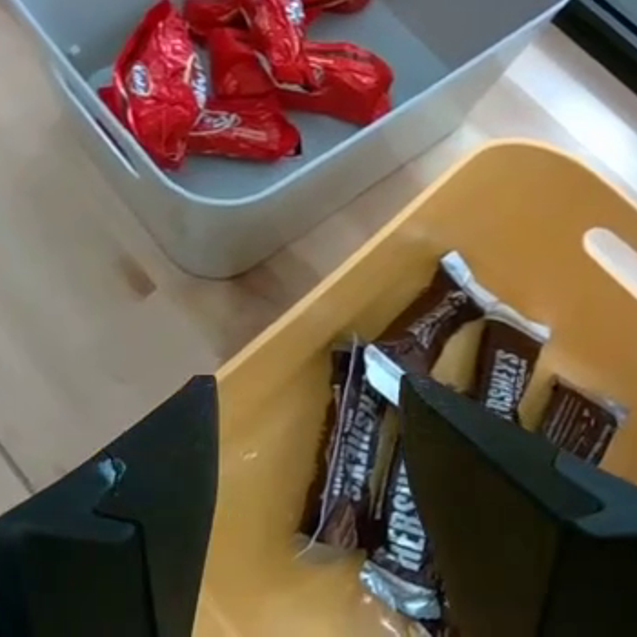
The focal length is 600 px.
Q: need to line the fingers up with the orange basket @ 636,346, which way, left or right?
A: right
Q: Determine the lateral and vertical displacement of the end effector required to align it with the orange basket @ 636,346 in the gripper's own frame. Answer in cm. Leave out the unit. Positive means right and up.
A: [13.0, -3.8]
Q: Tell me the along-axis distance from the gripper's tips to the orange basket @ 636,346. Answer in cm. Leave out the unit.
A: 11.0
